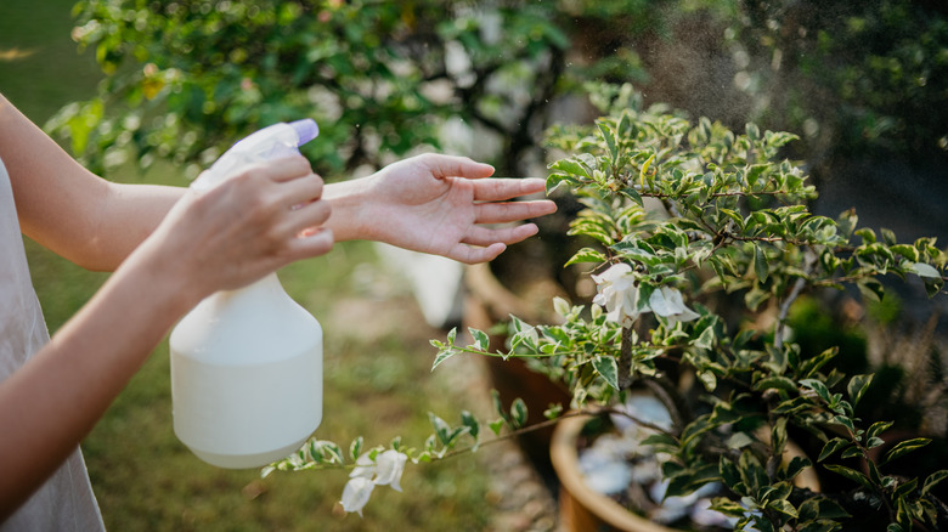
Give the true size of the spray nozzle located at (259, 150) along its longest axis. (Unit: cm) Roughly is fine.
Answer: approximately 9 cm
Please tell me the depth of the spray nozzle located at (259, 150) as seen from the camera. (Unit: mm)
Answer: approximately 590 mm
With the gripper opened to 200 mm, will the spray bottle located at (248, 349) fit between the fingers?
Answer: yep
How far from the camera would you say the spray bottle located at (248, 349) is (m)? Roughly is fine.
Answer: approximately 0.61 m
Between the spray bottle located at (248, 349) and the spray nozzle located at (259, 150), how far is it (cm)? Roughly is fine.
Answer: approximately 14 cm
